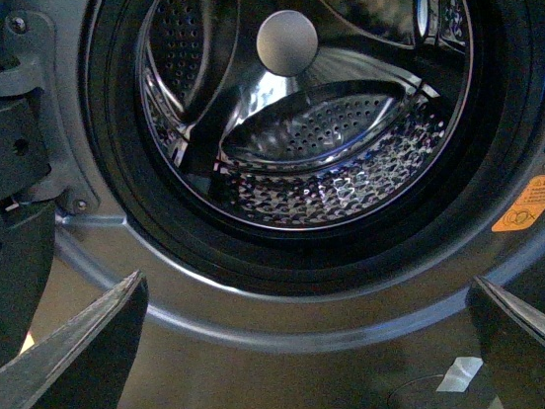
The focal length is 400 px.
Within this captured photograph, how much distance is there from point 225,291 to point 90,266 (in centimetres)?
13.9

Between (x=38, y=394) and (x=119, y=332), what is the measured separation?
0.023m

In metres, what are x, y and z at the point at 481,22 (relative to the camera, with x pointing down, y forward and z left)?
(-0.146, 0.318, -0.167)

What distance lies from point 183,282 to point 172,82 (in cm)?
46.6

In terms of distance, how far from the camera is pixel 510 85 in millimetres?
322

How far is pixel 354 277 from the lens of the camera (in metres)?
0.436

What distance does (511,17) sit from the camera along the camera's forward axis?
0.293m

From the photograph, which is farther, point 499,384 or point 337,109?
point 337,109

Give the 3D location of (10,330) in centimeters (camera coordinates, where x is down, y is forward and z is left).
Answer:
(10.2, 31.1, 21.2)

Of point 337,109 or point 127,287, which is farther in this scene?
point 337,109

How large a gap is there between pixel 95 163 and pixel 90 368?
11.62 inches

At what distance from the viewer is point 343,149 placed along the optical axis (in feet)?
2.586

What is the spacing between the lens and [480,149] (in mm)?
365

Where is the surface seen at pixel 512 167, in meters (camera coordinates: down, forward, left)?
(-0.033, 0.355, -0.216)

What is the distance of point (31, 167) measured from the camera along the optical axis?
292 millimetres

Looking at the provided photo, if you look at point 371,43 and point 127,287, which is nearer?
point 127,287

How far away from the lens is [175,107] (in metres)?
0.770

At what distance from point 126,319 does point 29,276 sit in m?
0.284

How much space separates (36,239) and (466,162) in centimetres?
39.0

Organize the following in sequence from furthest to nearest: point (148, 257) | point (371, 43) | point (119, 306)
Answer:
point (371, 43)
point (148, 257)
point (119, 306)

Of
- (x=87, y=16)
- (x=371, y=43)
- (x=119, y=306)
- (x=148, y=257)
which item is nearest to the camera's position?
(x=119, y=306)

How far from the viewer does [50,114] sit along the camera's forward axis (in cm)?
30.4

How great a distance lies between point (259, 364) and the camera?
48.6 centimetres
